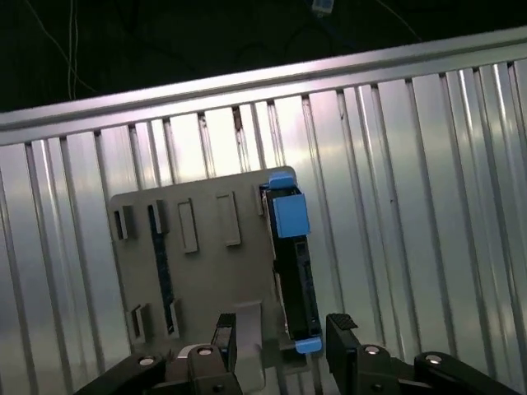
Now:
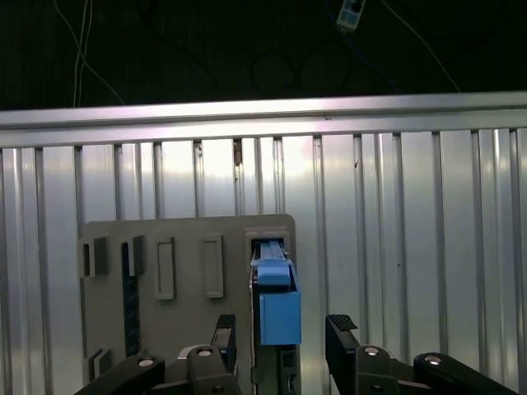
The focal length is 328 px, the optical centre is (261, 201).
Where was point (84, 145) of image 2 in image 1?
[102, 129]
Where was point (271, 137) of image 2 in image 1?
[264, 101]
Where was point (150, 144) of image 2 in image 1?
[159, 121]
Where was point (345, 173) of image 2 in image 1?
[333, 125]
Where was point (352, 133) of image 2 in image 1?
[334, 89]
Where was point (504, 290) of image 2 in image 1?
[486, 211]
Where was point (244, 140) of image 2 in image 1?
[241, 107]
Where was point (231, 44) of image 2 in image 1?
[214, 42]
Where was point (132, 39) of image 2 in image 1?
[119, 49]
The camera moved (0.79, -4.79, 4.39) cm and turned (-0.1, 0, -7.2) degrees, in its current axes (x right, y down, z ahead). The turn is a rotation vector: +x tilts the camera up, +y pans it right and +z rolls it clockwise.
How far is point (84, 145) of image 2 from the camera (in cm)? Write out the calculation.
In image 1: (102, 129)
Lens distortion: small
With the camera's turn undone = (102, 129) rotated by (0.1, 0, 7.2) degrees = (112, 109)
Parallax in y = 109 − 145 = -36 px
Pixels from centre = 109 − 201 = -92 px
Depth = (focal length × move down − pixels from centre × move ahead) ÷ parallax = (328 × (-4.79) − (-92) × 4.39) ÷ (-36) = (-1571.12 − (-403.88)) ÷ (-36) = -1167.24 ÷ (-36) = 32.4 cm
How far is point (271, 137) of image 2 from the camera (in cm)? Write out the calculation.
In image 1: (264, 101)
Lens distortion: small
With the camera's turn undone = (264, 101) rotated by (0.1, 0, 7.2) degrees = (277, 102)
Parallax in y = 102 − 137 = -35 px
Pixels from centre = 102 − 201 = -99 px
Depth = (focal length × move down − pixels from centre × move ahead) ÷ parallax = (328 × (-4.79) − (-99) × 4.39) ÷ (-35) = (-1571.12 − (-434.61)) ÷ (-35) = -1136.51 ÷ (-35) = 32.5 cm
